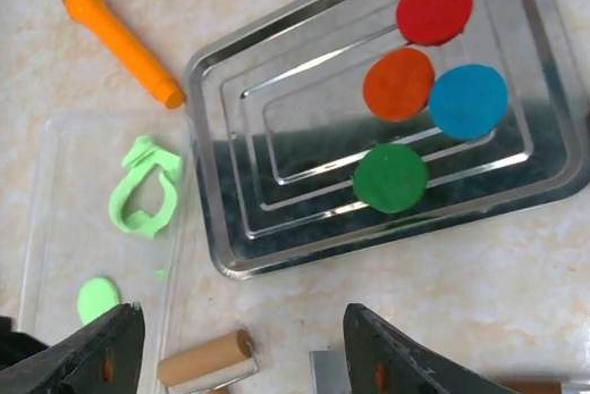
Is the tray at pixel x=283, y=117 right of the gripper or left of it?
right
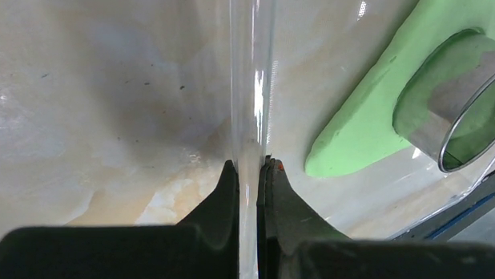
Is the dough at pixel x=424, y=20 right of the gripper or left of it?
right
